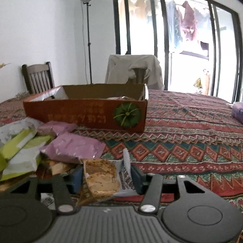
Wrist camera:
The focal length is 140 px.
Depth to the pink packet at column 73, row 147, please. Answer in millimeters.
209 mm, roughly.
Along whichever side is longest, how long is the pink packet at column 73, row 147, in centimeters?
Maybe 8.7 cm.
